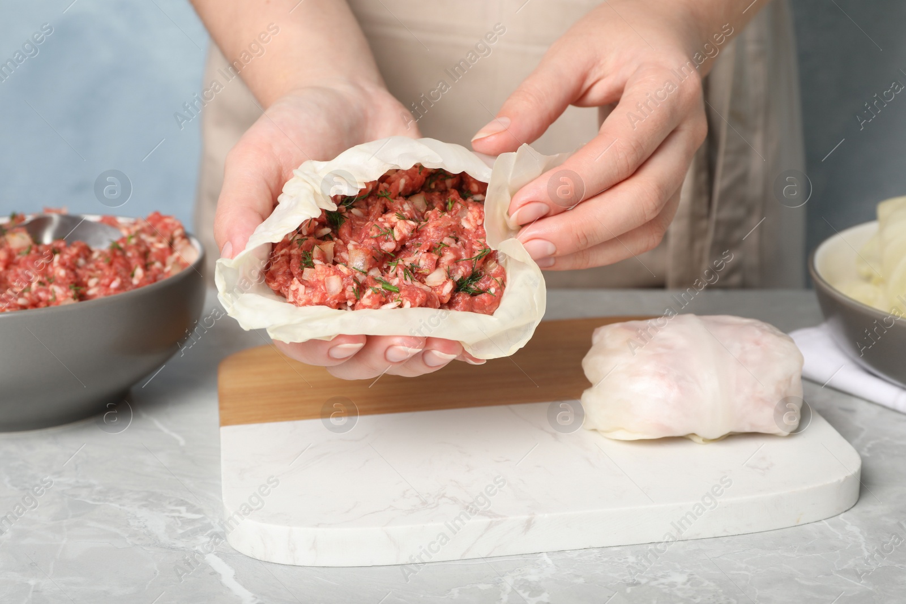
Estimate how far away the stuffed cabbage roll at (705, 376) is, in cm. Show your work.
Edge pixels: (582, 367), (802, 367)
Actual size ~ 10.1 cm
Size in the image = 802 - 582 = 220 px
Focal length ~ 1600 px
Depth = focal length * actual size / size in the image = 1600 * 10.1 / 220 = 73.5 cm
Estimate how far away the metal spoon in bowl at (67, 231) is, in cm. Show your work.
Edge pixels: (22, 225), (122, 234)
Actual size ~ 5.2 cm
Size in the image = sqrt((122 - 22)**2 + (234 - 225)**2) = 100 px
Depth = focal length * actual size / size in the image = 1600 * 5.2 / 100 = 83.2 cm
